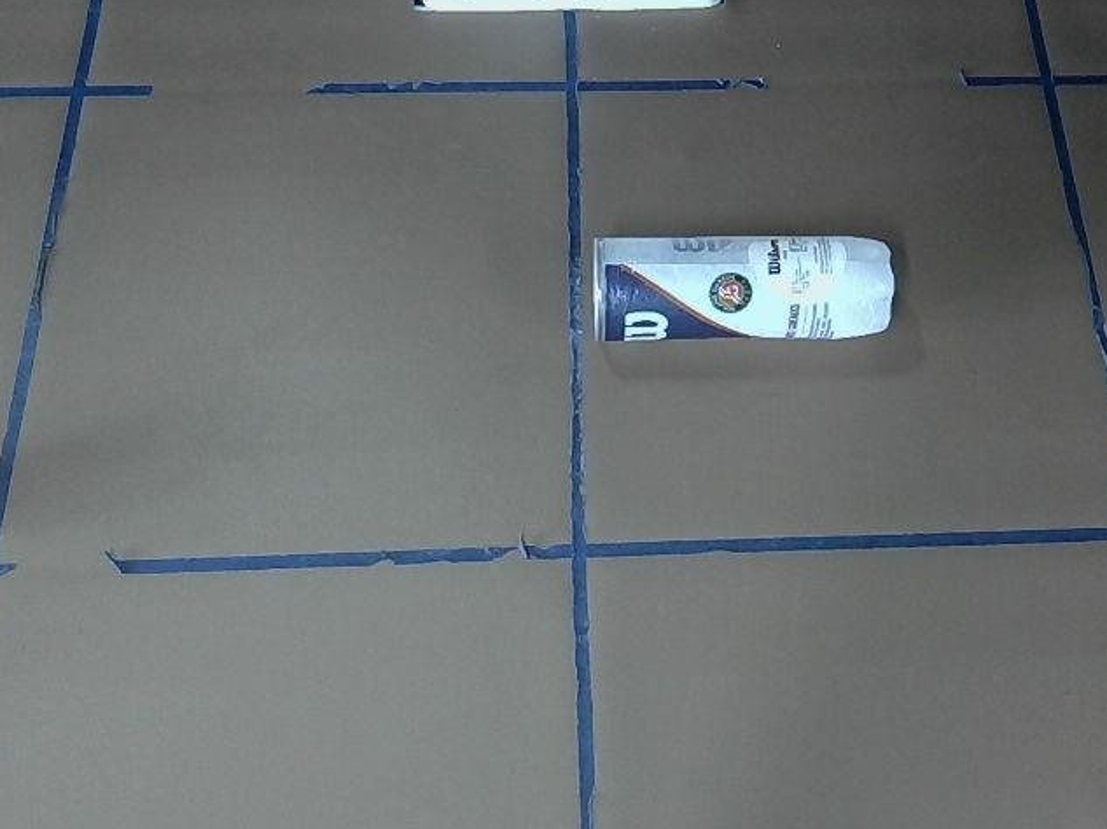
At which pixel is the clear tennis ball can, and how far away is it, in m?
(646, 289), 0.843 m
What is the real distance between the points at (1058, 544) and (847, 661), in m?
0.17
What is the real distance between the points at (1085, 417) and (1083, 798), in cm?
27.2
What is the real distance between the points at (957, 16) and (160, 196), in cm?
67.7
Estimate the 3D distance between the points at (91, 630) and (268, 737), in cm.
14.0
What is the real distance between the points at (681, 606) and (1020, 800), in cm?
25.1
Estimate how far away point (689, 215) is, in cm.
94.9
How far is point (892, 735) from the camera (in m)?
0.79
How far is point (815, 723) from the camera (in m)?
0.79
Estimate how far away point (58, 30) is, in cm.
99.6
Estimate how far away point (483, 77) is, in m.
1.00
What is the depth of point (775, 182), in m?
0.97
